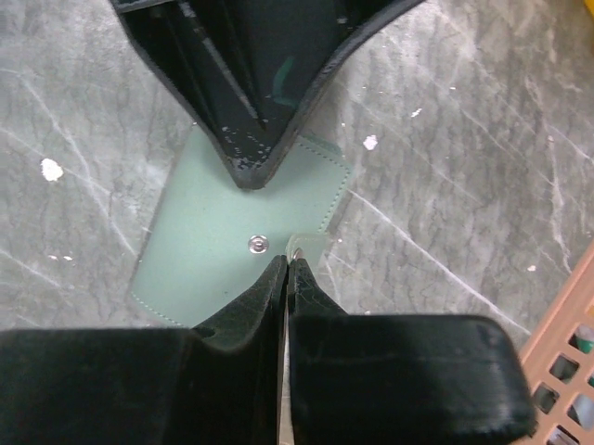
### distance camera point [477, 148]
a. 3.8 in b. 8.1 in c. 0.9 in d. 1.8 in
b

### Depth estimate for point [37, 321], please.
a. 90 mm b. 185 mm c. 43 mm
b

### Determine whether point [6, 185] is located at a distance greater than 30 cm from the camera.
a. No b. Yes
a

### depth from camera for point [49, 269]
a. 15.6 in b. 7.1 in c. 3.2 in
b

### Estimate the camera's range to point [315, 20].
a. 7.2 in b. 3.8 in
b

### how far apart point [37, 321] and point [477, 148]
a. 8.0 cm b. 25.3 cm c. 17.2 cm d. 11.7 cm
b

